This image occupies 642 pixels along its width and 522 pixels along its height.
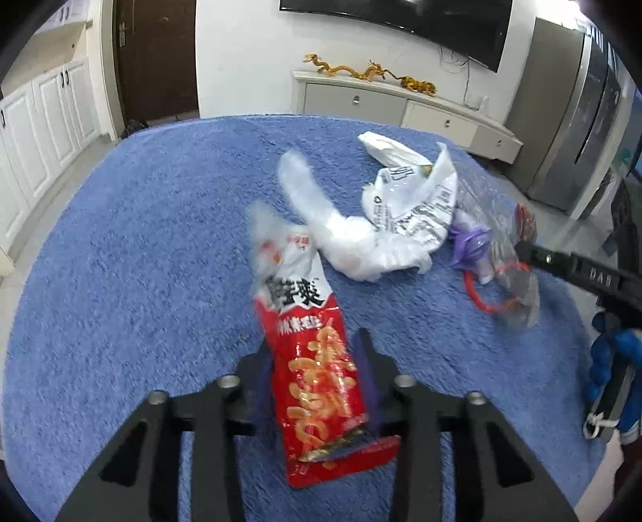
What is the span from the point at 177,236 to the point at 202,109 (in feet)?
5.26

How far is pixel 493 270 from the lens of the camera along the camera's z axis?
6.47 inches

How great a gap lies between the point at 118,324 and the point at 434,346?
197 mm

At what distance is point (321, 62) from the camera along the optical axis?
1001mm

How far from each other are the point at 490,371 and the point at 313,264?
5.33 inches

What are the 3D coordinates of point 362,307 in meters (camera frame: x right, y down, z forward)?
(0.026, 0.022, 0.144)

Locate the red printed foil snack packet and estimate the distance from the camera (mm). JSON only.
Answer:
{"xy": [313, 353], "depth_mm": 105}

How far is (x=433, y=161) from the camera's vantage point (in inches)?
11.55

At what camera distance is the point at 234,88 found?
1.16 m

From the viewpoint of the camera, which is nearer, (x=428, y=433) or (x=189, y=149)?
(x=428, y=433)

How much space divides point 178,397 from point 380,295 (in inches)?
4.88

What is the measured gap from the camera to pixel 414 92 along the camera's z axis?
1130 mm

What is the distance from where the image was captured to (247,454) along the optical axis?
89mm

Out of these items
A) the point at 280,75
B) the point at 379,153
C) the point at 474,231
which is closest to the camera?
the point at 474,231

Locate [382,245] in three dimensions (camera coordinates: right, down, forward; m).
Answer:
(0.040, -0.015, 0.148)

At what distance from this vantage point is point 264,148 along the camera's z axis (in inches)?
9.88

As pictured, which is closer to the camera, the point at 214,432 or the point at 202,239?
the point at 214,432

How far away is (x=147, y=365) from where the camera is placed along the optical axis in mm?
105
